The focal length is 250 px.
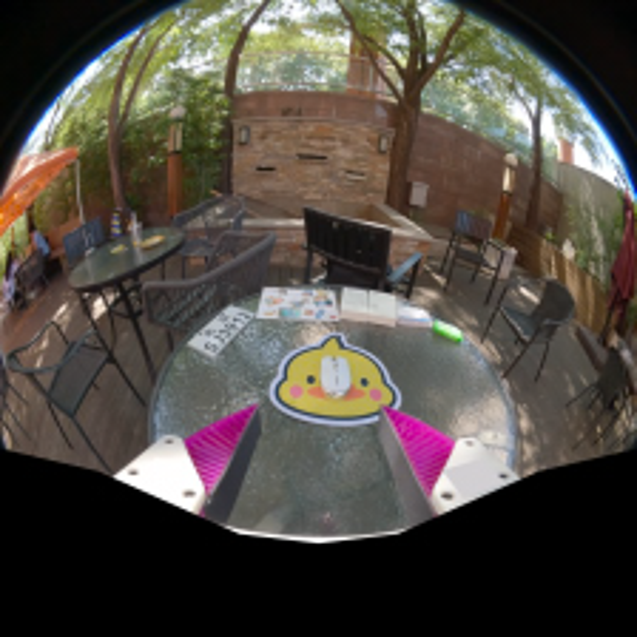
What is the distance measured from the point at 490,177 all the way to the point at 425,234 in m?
3.267

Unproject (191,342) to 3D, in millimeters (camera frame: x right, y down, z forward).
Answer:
(-287, 56, 510)

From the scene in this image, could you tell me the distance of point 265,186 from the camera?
11.763 ft

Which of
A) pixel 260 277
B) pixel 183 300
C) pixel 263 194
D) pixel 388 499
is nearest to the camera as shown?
pixel 388 499

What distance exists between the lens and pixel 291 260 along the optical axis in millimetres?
2487

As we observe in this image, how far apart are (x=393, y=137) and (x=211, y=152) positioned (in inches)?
113.64

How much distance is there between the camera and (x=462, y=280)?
2735 mm

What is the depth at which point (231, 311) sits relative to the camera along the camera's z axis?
0.616m

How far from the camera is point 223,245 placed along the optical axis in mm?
1267

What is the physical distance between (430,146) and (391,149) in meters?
0.855

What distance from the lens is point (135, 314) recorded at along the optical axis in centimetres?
104.2

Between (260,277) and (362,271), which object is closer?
(260,277)

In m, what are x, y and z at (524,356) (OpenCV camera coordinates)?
(1.865, 0.356, 1.637)

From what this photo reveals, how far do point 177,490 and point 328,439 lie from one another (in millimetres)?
342

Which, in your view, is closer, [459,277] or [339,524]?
[339,524]

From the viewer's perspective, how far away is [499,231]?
314.0 cm

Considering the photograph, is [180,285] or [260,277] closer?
[180,285]

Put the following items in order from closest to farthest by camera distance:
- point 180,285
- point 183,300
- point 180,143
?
point 180,285
point 183,300
point 180,143

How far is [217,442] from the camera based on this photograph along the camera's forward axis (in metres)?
0.103

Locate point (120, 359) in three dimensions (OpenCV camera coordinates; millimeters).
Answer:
(-1353, 287, 1268)

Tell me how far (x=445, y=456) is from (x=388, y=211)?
3654 mm

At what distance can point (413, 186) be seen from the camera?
371.1cm

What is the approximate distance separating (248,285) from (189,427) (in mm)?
654
